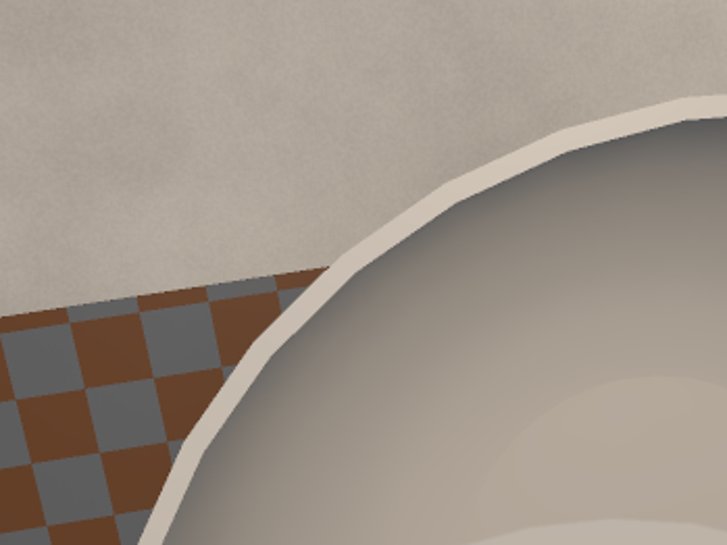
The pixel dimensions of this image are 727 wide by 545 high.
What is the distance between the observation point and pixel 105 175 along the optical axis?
0.197 metres

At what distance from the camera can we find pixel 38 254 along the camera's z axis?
20.0 cm

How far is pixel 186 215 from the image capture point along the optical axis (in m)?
0.198

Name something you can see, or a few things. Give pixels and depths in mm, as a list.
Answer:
- bowl (673, 471): 201 mm

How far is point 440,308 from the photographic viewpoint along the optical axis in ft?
0.577

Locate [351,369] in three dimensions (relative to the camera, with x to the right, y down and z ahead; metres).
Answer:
(-0.002, 0.017, 0.172)

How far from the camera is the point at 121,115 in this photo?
195 mm

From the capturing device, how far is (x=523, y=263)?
0.175 metres

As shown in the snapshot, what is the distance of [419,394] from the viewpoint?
0.189m

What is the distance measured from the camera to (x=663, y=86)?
0.630ft
